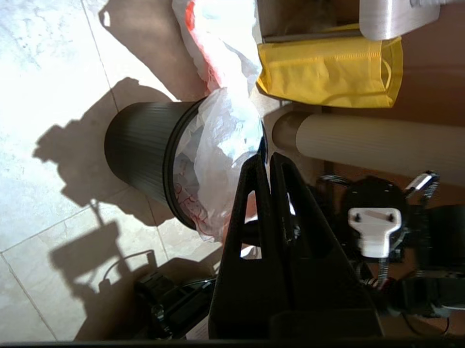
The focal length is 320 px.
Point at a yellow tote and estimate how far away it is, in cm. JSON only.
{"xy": [338, 71], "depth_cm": 80.1}
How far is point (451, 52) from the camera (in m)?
0.859
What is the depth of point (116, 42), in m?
0.642
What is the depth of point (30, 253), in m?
0.607
